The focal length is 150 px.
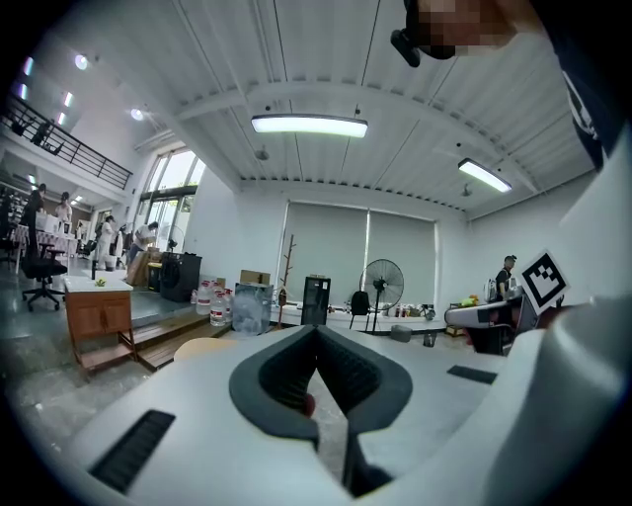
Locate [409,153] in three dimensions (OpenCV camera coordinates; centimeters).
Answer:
(138.2, -145.3, 173.7)

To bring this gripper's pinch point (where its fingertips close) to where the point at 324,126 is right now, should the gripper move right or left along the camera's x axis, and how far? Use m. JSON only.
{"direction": "right", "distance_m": 0.091}

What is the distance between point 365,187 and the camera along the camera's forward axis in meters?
2.887

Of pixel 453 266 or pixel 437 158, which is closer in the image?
pixel 437 158

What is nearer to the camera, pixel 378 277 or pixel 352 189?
pixel 378 277

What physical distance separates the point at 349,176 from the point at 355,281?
205.9 cm

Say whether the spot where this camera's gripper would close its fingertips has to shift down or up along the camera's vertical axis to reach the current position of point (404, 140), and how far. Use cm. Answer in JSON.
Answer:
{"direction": "up", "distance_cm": 154.2}

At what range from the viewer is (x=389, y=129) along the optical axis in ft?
4.708

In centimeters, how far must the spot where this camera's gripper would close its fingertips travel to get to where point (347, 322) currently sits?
293.0

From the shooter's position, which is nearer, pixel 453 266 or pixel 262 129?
pixel 262 129

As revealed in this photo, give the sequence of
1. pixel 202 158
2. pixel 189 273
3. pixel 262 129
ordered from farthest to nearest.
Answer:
pixel 189 273
pixel 202 158
pixel 262 129

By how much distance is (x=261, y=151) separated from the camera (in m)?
1.647

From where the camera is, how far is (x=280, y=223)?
2.945m

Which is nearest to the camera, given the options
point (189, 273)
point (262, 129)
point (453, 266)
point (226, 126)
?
point (262, 129)

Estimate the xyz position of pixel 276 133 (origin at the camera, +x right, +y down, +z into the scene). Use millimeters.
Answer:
(-517, -1644, 1715)

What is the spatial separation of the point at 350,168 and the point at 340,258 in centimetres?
171.3

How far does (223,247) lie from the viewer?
113.82 inches

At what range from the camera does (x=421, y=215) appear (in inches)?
118.00

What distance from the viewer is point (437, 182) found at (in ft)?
7.135

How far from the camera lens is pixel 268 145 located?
195.8 cm

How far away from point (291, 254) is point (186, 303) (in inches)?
86.54

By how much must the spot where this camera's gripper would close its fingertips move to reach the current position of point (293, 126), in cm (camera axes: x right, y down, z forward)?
(-22.0, -135.7, 114.9)

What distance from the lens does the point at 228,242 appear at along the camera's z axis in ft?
9.516

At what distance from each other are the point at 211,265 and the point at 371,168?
3651 millimetres

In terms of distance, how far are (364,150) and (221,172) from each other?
244.2cm

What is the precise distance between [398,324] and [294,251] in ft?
8.548

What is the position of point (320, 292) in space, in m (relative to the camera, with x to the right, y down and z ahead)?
(0.090, 0.596, 2.244)
